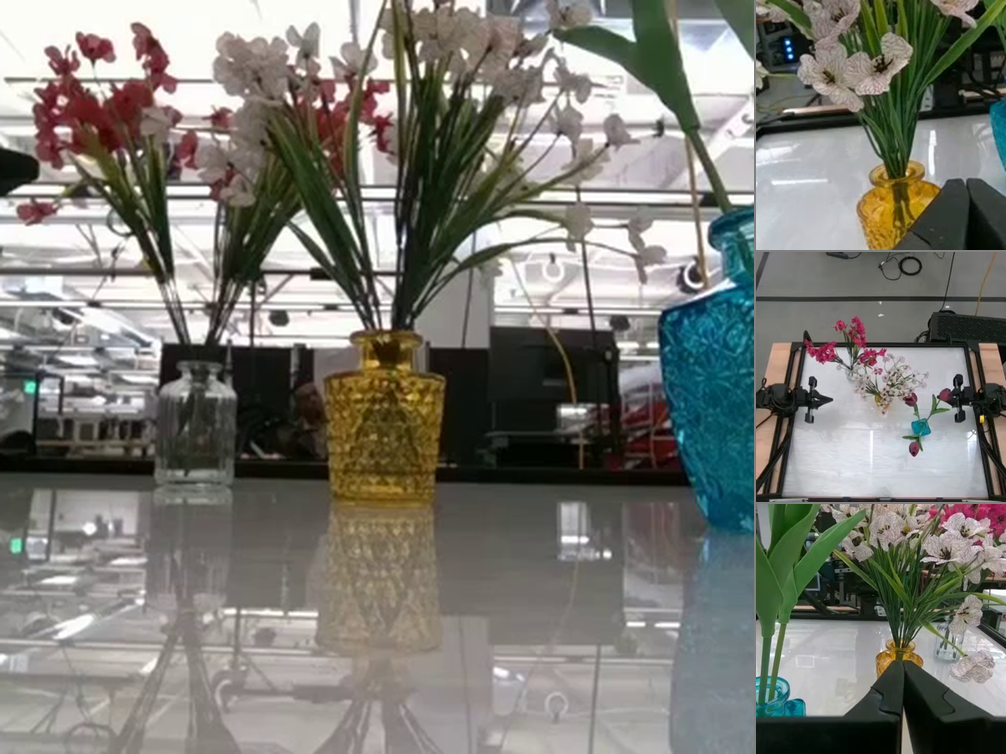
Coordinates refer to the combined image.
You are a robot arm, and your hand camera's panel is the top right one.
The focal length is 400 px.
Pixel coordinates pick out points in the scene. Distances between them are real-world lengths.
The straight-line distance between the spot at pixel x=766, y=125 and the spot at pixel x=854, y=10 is 646 mm.
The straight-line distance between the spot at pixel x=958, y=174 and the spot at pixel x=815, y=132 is 335 mm.
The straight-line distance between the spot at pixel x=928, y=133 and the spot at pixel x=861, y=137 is 117 mm.
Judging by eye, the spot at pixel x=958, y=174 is 514 mm from the camera.
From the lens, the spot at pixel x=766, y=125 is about 815 mm away.
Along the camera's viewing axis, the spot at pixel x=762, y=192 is 559 mm out.
